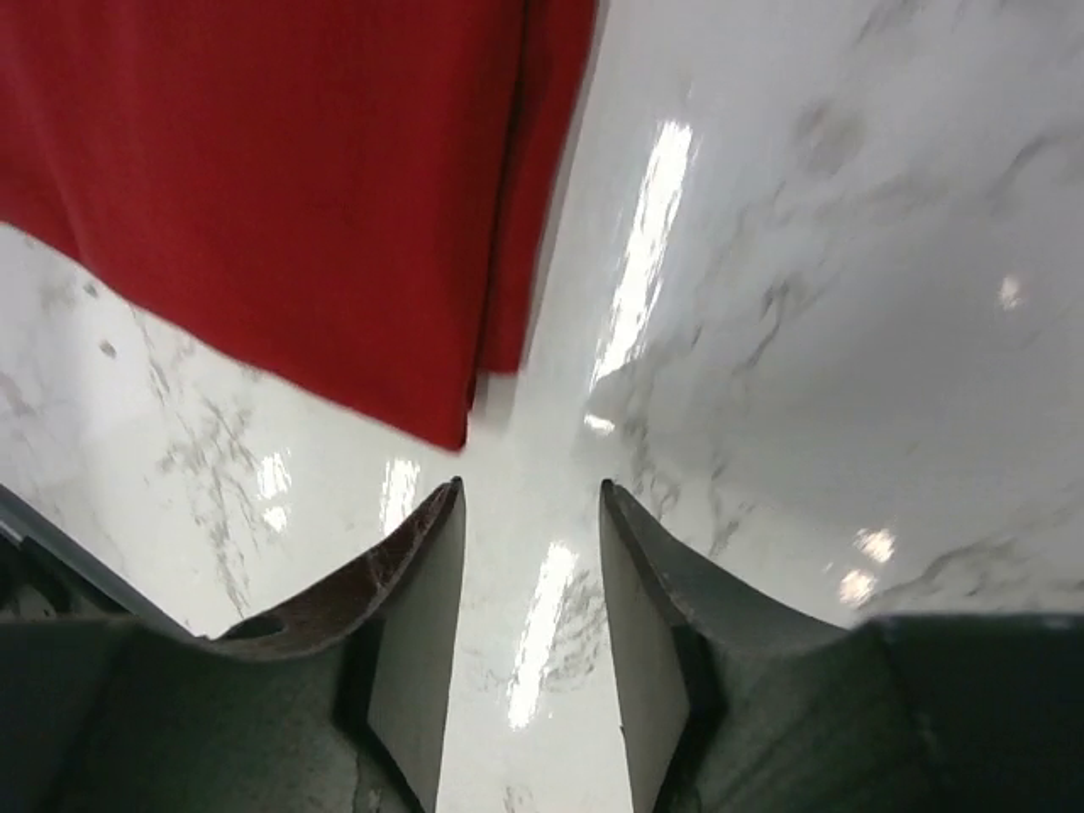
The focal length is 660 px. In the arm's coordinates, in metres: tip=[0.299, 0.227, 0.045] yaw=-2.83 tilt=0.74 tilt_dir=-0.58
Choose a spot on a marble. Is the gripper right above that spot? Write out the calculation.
Marble: pixel (807, 331)
Going straight down, the gripper lands at: (588, 456)
Offset right in the picture ≈ 0.050 m
Offset up in the picture ≈ 0.038 m
Picture right, in the arm's axes = (cos(yaw), sin(yaw)) = (cos(-2.83), sin(-2.83)) = (-0.952, -0.307)
Picture up, in the arm's axes = (-sin(yaw), cos(yaw)) = (0.307, -0.952)
Move = offset right * picture right + offset up * picture up = 0.050 * (-0.952, -0.307) + 0.038 * (0.307, -0.952) = (-0.036, -0.052) m
Target = tip + move = (0.299, 0.227) + (-0.036, -0.052) = (0.263, 0.175) m
Length of the move = sqrt((-0.036)^2 + (-0.052)^2) = 0.063 m
Lined up (within 0.02 m)? 0.063 >= 0.02, so no
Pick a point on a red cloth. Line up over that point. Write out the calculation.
Red cloth: pixel (310, 182)
Going straight down, the gripper lands at: (588, 456)
Offset right in the picture ≈ -0.065 m
Offset up in the picture ≈ 0.069 m
Picture right, in the arm's axes = (cos(yaw), sin(yaw)) = (cos(-2.83), sin(-2.83)) = (-0.952, -0.307)
Picture up, in the arm's axes = (-sin(yaw), cos(yaw)) = (0.307, -0.952)
Move = offset right * picture right + offset up * picture up = -0.065 * (-0.952, -0.307) + 0.069 * (0.307, -0.952) = (0.083, -0.046) m
Target = tip + move = (0.299, 0.227) + (0.083, -0.046) = (0.382, 0.181) m
Length of the move = sqrt(0.083^2 + (-0.046)^2) = 0.095 m
Lined up before moving (within 0.02 m)? 0.095 >= 0.02, so no
